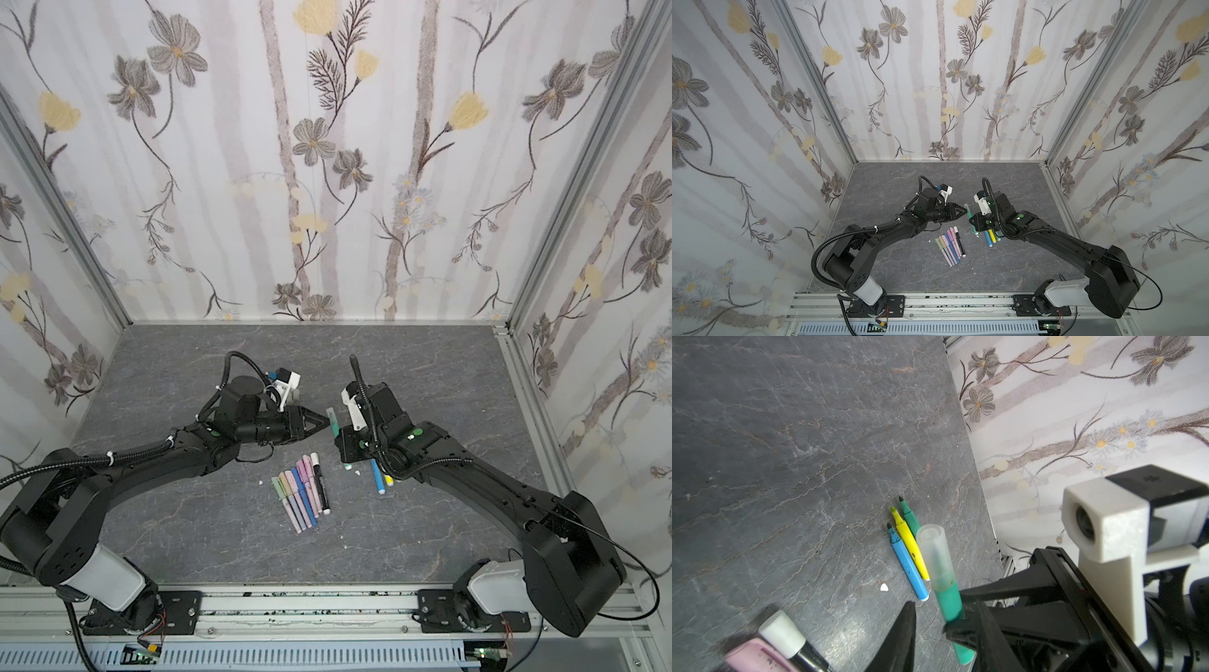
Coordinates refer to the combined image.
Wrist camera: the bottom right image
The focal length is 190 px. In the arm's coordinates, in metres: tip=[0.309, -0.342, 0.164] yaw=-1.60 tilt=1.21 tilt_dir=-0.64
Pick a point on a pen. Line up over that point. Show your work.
Pen: at (949, 602)
Spot straight below the gripper: (806, 602)
Error right in the picture ≈ 0.019 m
Error up in the picture ≈ 0.002 m
Picture right, in the arm's axes = (cos(yaw), sin(yaw)) = (cos(-1.60), sin(-1.60)) = (-0.029, -1.000)
Picture up, in the arm's axes = (-sin(yaw), cos(yaw)) = (1.000, -0.029)
Move = error right × picture right + error up × picture up = 0.019 × (-0.029, -1.000) + 0.002 × (1.000, -0.029) = (0.001, -0.019) m
Goal = tip + move = (0.309, -0.342) + (0.001, -0.019) = (0.310, -0.361) m
Distance to move = √(0.001² + (-0.019)²) = 0.019 m
Lined up already (within 0.02 m)? 0.019 < 0.02, so yes
